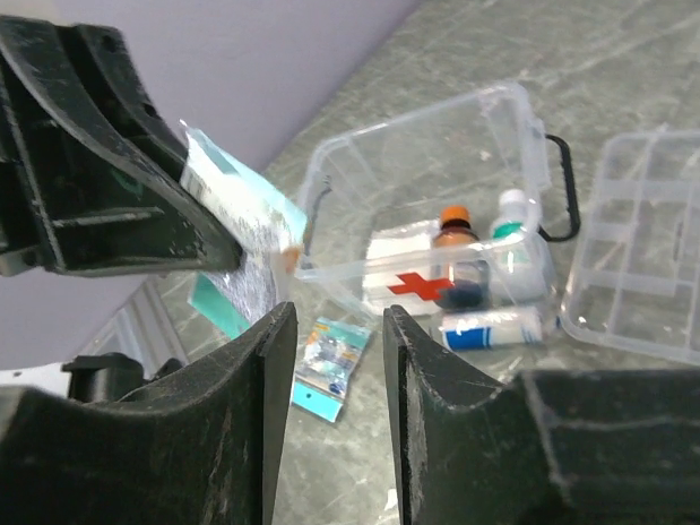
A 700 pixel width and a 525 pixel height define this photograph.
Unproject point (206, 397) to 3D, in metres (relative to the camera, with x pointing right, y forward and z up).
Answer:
(-0.023, 0.071, -0.022)

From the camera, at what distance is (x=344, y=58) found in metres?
0.731

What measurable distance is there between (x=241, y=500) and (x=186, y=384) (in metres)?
0.025

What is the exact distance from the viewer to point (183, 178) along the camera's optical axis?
0.166 metres

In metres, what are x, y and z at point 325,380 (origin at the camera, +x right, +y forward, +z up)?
(-0.026, 0.461, -0.122)

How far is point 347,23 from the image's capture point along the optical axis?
0.706m

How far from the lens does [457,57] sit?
61.7 centimetres

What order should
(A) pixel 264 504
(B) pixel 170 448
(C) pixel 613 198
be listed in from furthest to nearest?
(C) pixel 613 198
(A) pixel 264 504
(B) pixel 170 448

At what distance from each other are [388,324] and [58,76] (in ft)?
0.506

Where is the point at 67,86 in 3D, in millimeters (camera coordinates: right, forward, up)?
(-107, 167, 66)

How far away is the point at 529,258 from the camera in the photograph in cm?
32.7

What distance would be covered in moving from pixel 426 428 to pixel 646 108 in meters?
0.497

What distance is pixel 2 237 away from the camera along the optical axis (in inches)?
7.02

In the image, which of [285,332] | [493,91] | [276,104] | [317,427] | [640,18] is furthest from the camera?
[276,104]

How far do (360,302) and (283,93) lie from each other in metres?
0.418

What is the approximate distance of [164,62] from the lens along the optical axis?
1.941ft

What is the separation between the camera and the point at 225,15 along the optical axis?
1.981ft

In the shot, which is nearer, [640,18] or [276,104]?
[640,18]

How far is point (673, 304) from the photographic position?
33.8cm

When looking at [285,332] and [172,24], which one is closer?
[285,332]

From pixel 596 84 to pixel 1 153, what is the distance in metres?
0.526

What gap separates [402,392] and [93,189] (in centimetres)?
15.6

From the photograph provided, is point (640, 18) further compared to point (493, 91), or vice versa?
point (640, 18)
